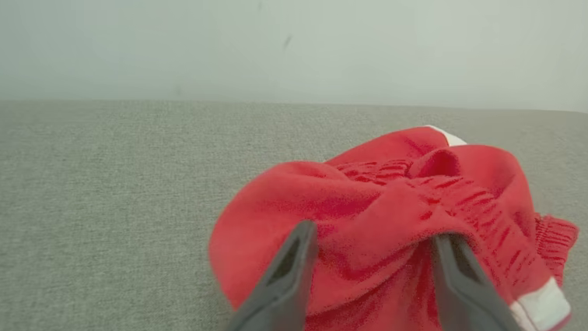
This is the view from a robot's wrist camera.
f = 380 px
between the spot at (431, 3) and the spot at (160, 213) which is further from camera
The spot at (431, 3).

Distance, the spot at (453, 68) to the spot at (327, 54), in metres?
Around 0.192 m.

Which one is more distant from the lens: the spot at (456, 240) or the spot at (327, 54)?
The spot at (327, 54).

